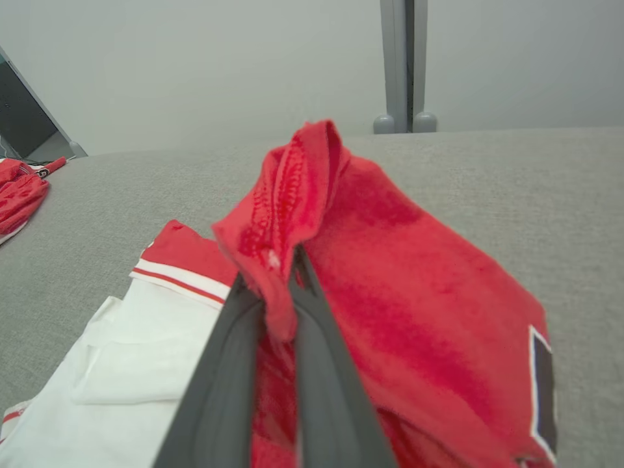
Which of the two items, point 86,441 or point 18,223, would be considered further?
point 18,223

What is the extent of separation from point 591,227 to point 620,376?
0.308 ft

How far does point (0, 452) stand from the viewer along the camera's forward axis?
152 mm

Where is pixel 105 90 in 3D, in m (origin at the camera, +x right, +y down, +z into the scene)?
(-0.523, -0.367, 0.738)

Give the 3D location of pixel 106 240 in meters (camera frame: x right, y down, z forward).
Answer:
(-0.201, 0.006, 0.290)

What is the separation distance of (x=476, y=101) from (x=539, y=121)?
0.335ft

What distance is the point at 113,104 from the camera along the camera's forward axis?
2.516ft

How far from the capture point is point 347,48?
1.739 feet

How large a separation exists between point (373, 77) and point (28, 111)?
2.07m

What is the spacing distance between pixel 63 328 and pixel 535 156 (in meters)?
0.40

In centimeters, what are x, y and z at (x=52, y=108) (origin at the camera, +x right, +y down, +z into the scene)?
(-76.8, -37.4, 84.2)

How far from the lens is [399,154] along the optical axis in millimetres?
302

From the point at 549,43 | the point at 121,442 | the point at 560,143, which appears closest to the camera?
the point at 121,442

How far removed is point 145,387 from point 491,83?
60.3 centimetres

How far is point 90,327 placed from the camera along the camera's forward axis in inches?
8.01

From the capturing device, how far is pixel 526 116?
1.749 ft

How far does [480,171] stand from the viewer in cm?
26.2

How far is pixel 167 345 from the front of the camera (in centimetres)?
18.1

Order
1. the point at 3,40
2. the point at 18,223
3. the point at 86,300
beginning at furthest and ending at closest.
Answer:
the point at 3,40
the point at 18,223
the point at 86,300

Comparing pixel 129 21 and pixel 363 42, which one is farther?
pixel 129 21

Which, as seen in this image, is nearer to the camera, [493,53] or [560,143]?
[560,143]

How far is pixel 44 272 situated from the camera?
0.28 meters

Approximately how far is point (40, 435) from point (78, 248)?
187 mm
